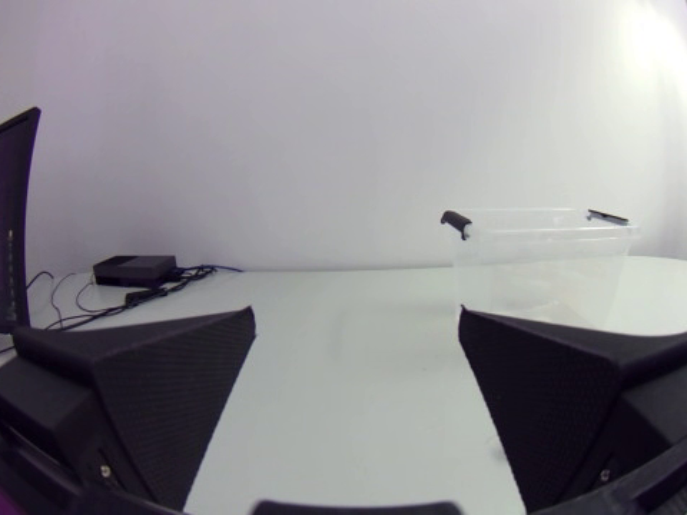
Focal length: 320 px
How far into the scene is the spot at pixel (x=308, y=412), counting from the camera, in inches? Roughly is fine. 13
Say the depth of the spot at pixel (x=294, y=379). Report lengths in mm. 388
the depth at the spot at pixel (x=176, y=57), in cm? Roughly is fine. 68
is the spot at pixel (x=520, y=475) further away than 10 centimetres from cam Nope.
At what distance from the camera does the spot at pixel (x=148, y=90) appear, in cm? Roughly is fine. 70
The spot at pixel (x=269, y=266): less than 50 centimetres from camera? Nope.
